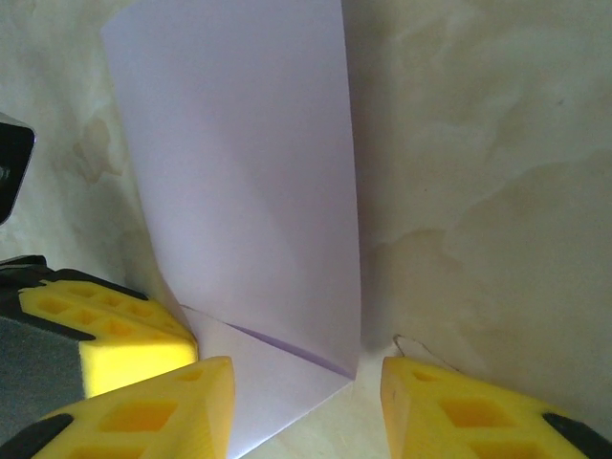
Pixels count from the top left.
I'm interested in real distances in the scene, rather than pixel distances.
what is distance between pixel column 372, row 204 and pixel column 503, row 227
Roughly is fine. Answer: 3 cm
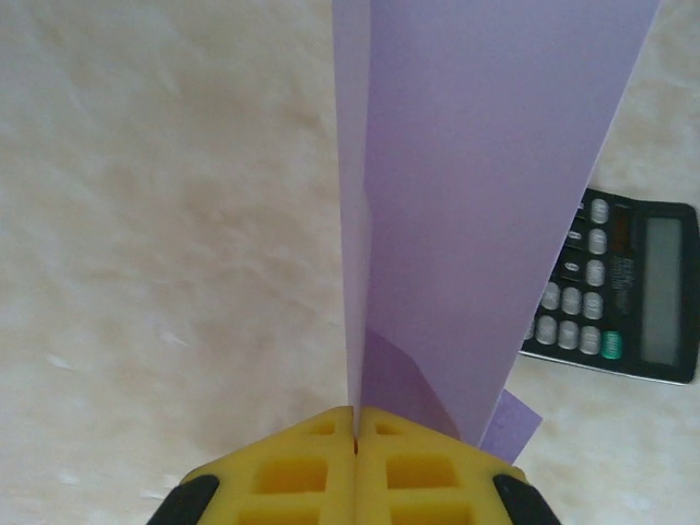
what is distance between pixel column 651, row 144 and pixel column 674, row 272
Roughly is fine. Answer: 13 cm
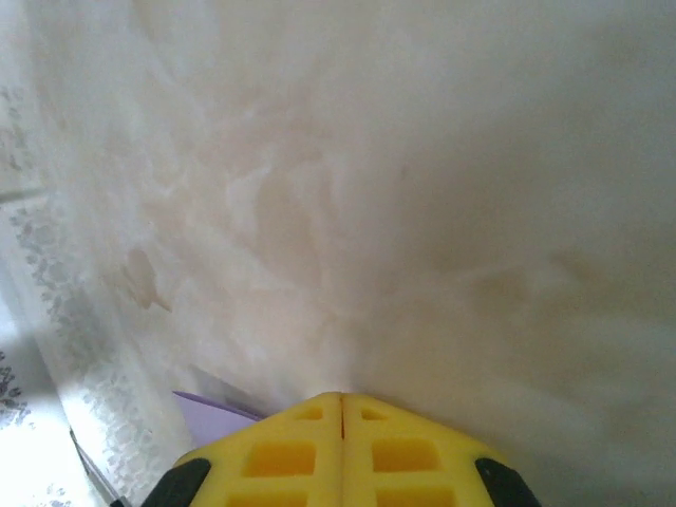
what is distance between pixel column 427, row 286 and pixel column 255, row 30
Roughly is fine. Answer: 6 cm
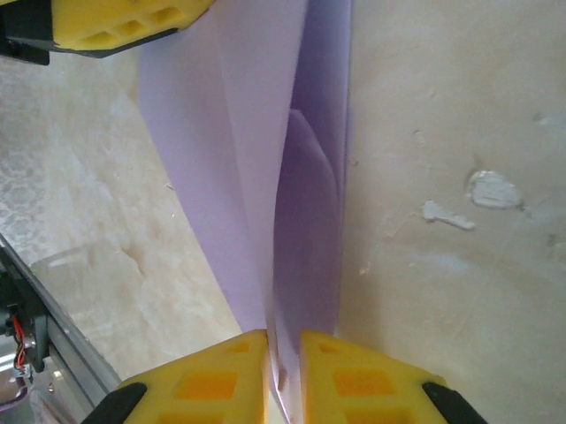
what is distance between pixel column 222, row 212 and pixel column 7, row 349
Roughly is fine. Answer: 41 cm
